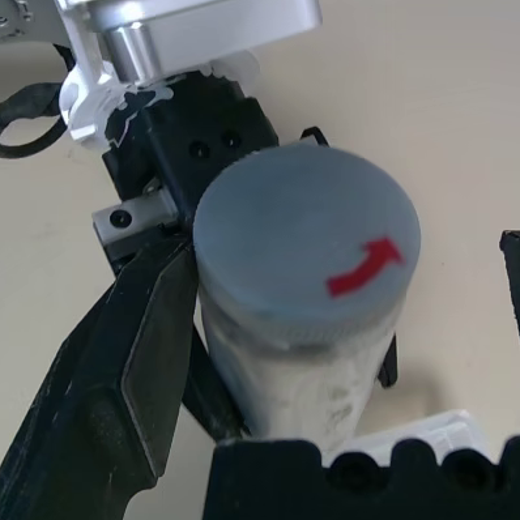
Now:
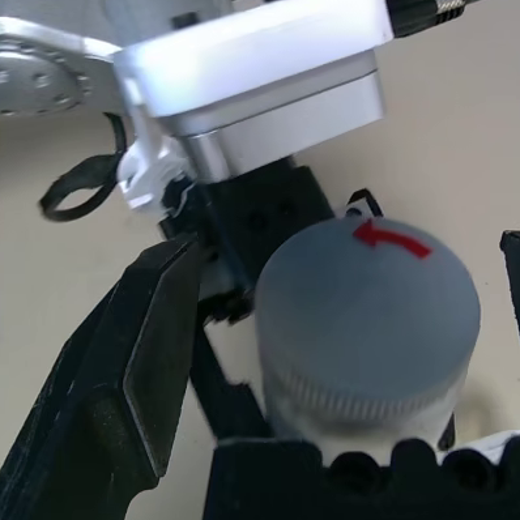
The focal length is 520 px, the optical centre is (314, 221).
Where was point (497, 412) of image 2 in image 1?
[444, 391]
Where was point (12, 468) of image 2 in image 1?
on the gripper
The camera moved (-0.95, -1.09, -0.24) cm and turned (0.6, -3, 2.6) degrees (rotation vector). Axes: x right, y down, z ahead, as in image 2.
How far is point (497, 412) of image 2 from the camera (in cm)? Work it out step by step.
Match in image 1: (444, 391)
Lens distortion: small
Corrected for the turn = (444, 391) rotated by (-0.6, 3, -2.6) degrees = (482, 393)
Disparity in y = 393 - 412 = -19 px
Pixels from centre = 393 - 221 = 172 px
Depth = (focal length · move down - pixels from centre · move ahead) / disparity = (520 · (-1.09) - 172 · (-0.24)) / (-19) = (-566.8 - (-41.28)) / (-19) = -525.52 / (-19) = 27.7 cm
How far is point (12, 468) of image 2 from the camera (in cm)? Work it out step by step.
Match in image 1: it moves with the camera, so can't triangulate
Depth by eye ≈ 6.6 cm
